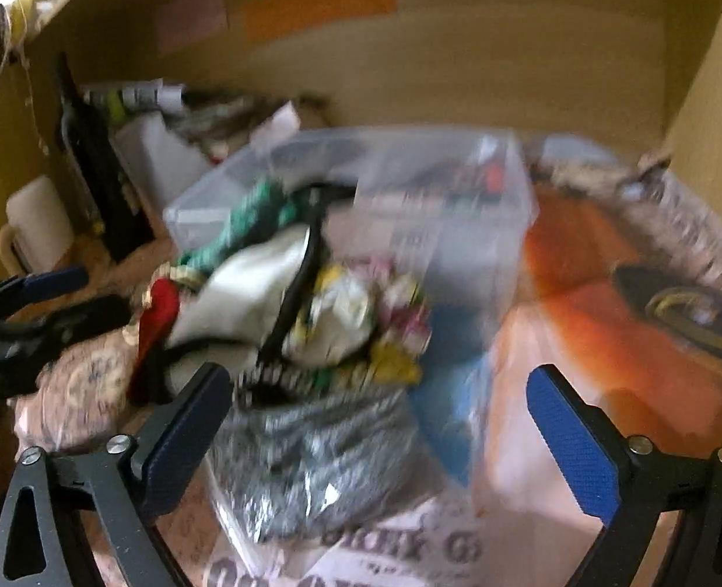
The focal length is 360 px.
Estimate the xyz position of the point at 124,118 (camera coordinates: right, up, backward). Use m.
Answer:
(-0.310, 0.217, -0.350)

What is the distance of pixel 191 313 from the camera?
0.578ft

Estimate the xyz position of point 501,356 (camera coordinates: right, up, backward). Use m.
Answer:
(0.078, -0.036, -0.188)

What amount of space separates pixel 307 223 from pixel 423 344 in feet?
0.268

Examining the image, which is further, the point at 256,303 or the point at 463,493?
the point at 256,303

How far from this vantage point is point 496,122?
361 mm

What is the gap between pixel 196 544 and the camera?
4.83 inches

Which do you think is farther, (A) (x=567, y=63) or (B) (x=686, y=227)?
(A) (x=567, y=63)

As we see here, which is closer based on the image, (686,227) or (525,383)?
(525,383)

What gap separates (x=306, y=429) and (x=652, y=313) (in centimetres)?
22.5

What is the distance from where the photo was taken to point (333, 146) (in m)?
0.336

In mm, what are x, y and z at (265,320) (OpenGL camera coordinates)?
(-46, -13, -169)

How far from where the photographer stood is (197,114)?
36.3 cm

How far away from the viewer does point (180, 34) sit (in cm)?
38.9

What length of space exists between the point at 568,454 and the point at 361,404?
0.089m

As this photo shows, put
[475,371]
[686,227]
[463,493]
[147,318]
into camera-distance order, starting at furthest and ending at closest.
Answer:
[686,227] > [147,318] > [475,371] > [463,493]

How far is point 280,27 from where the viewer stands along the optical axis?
358mm

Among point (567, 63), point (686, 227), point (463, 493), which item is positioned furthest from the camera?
point (567, 63)

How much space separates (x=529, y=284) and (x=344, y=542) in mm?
200

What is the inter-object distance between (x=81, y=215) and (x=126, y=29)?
1.119 ft

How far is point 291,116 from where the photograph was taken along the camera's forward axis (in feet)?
1.216

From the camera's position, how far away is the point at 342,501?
0.125 m

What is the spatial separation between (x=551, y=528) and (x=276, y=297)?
16.0 centimetres
